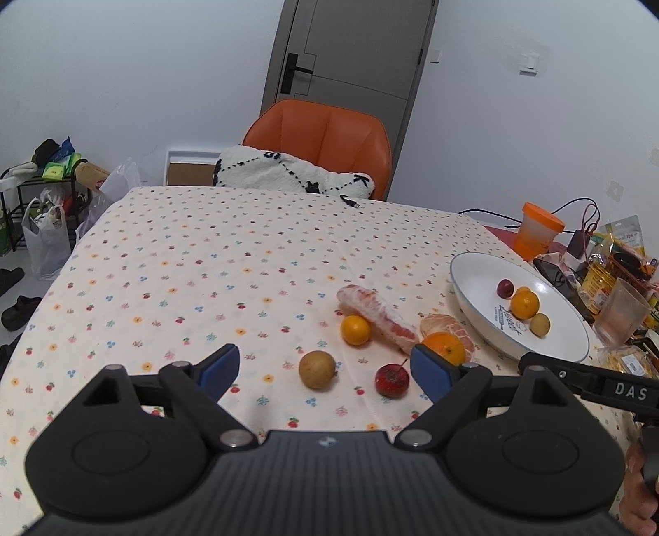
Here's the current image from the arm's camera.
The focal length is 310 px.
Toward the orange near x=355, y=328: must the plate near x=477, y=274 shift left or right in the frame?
left

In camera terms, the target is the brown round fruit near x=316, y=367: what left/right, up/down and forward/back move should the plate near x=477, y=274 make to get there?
left 20.3 cm, down 6.3 cm, back 17.0 cm

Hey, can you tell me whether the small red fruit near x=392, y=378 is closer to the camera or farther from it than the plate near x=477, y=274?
closer

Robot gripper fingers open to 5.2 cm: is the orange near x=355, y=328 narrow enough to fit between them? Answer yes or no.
yes

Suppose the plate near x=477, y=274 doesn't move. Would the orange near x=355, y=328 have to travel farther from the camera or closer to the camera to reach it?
farther

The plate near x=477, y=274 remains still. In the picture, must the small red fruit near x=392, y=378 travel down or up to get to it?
up

